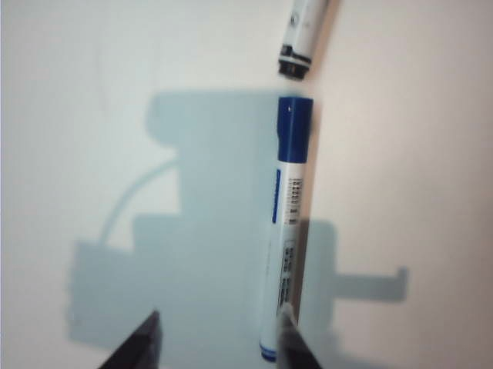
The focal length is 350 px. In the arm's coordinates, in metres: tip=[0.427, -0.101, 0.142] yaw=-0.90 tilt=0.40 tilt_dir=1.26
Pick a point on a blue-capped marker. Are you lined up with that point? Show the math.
Blue-capped marker: at (295, 109)
Going straight down, the gripper lands at: (276, 229)
Error right in the image ≈ 0.009 m
Error up in the image ≈ 0.062 m
Image right, in the arm's axes = (cos(yaw), sin(yaw)) = (cos(-0.90), sin(-0.90)) = (0.622, -0.783)
Image up, in the arm's axes = (-sin(yaw), cos(yaw)) = (0.783, 0.622)
Move = error right × image right + error up × image up = 0.009 × (0.622, -0.783) + 0.062 × (0.783, 0.622) = (0.054, 0.032) m
New position = tip + move = (0.427, -0.101) + (0.054, 0.032) = (0.481, -0.069) m
Distance to move = √(0.054² + 0.032²) = 0.063 m
Lined up (within 0.02 m)? 0.063 ≥ 0.02, so no
